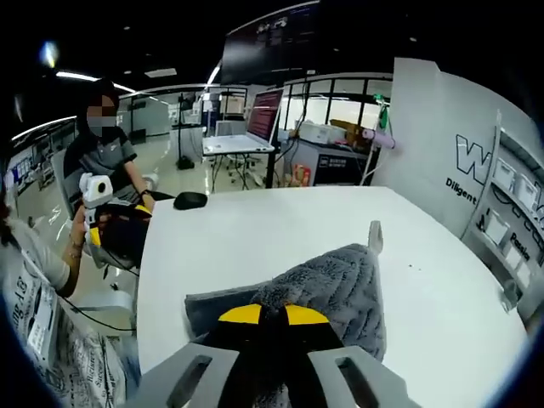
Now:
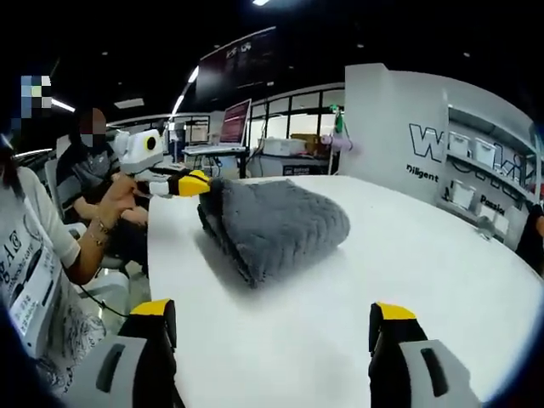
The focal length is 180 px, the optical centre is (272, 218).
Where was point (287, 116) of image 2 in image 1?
[328, 99]
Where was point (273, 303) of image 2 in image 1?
out of view
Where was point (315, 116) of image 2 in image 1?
[358, 103]
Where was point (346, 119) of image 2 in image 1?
[391, 114]
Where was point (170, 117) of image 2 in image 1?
[205, 87]
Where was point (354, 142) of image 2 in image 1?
[397, 141]
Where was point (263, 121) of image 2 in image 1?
[302, 101]
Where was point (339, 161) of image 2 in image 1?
[378, 158]
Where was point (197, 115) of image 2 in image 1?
[234, 87]
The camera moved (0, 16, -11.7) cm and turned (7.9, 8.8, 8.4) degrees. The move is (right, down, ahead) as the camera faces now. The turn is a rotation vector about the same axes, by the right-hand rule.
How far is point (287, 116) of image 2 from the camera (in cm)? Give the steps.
Same point in image 1: (328, 99)
Lens distortion: too large to triangulate
Estimated depth ≈ 410.4 cm
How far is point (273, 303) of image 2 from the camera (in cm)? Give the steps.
Same point in image 1: out of view, so can't triangulate
Estimated depth ≈ 17.7 cm
